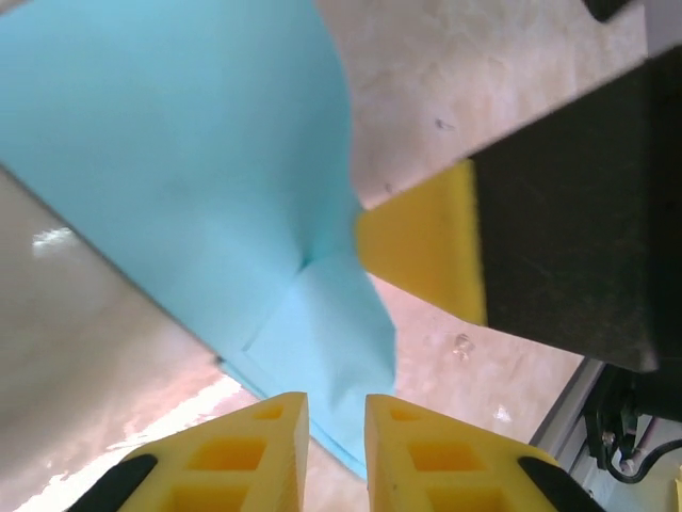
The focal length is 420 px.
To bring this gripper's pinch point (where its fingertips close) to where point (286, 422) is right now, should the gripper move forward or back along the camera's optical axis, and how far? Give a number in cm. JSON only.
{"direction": "back", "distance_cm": 2.0}

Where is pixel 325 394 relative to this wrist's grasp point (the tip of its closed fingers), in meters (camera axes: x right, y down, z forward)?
(-0.004, 0.018, 0.069)

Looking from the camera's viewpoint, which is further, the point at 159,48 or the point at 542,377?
the point at 542,377

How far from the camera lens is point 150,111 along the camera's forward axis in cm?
11.8

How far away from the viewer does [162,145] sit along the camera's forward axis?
0.120 metres

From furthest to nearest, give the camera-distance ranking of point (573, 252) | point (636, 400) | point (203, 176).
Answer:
point (636, 400) > point (203, 176) > point (573, 252)

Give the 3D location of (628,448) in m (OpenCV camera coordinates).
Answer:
(0.276, 0.177, 0.390)

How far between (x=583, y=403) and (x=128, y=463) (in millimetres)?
391

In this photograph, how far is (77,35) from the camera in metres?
0.106

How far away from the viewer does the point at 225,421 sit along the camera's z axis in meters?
0.075

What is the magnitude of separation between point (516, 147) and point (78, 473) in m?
0.129

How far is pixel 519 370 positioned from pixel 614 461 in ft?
0.595

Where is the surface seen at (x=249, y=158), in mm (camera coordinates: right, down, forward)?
(-28, -34, 139)

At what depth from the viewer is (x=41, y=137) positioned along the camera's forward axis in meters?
0.101

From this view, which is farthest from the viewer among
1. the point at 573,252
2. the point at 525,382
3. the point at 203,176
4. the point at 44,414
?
the point at 525,382

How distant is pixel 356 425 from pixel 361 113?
129 millimetres

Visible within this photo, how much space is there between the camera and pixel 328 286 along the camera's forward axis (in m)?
0.163

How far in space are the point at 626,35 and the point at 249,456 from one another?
53.2 cm

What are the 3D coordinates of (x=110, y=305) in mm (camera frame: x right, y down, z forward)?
(-60, 12, 112)

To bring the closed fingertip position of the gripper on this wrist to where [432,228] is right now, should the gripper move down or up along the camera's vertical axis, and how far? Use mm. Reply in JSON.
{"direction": "up", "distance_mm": 41}

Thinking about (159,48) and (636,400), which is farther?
(636,400)

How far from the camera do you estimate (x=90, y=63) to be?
0.354ft

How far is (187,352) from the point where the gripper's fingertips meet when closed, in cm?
5.6

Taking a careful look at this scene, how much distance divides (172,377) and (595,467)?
39.8cm

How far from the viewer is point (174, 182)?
0.123 metres

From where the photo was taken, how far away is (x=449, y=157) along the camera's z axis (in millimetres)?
215

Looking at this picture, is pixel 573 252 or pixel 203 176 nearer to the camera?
pixel 573 252
